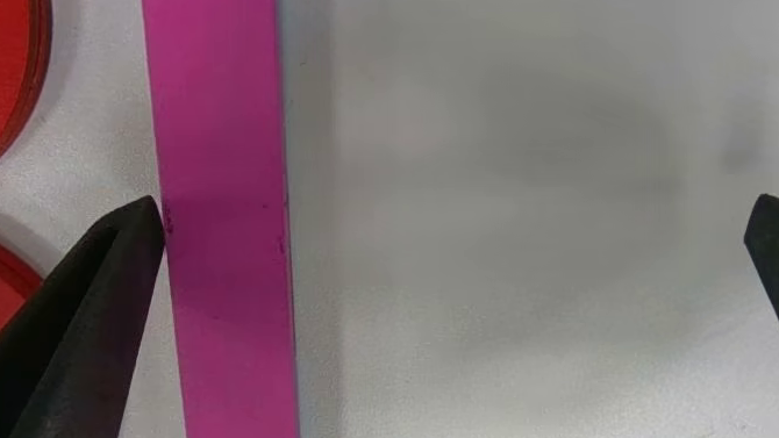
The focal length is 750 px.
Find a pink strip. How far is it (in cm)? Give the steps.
Pixel: (224, 189)
Edge pixels: (162, 205), (286, 196)
Size in pixels = sqrt((286 - 162)**2 + (205 - 196)**2) = 124 px
Actual size ~ 2.0 cm
Distance from the camera = focal length * actual size / size in pixels = 750 * 2.0 / 124 = 12.1 cm
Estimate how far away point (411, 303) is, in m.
0.139
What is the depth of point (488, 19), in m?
0.124
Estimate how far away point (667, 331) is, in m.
0.142
